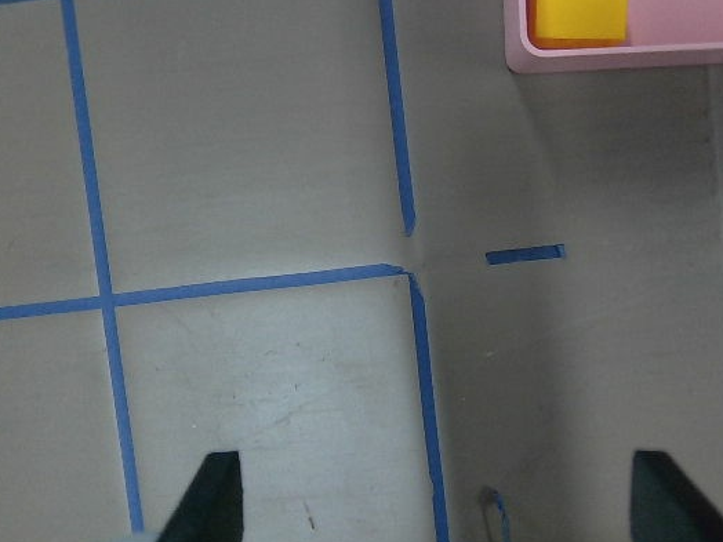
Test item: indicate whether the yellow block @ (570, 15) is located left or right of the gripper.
right
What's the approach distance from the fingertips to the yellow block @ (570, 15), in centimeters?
31.0 cm
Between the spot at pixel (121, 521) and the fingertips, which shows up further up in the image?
the fingertips
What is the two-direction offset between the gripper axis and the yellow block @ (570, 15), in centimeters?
right 11.0 cm / up 17.5 cm
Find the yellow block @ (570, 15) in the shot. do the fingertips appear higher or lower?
lower
